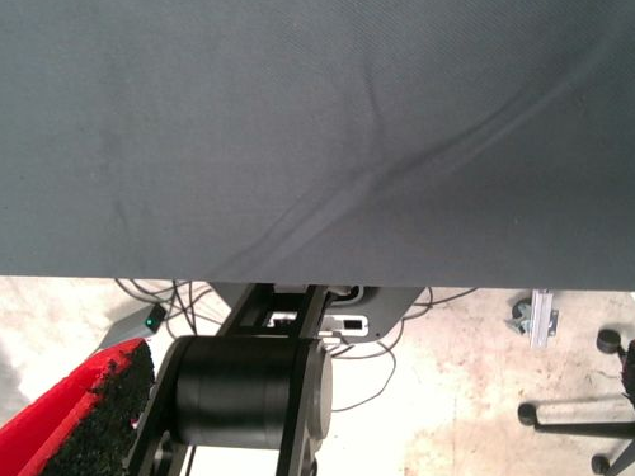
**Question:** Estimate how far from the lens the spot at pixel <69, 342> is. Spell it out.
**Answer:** One hundred seventy-seven centimetres.

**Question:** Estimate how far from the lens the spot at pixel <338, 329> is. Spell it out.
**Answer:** One hundred six centimetres.

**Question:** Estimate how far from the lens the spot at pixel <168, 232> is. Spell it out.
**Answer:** Twenty-three centimetres.

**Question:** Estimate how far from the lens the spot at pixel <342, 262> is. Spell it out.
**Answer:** Twenty-three centimetres.

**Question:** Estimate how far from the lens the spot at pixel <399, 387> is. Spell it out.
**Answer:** One hundred seventy centimetres.

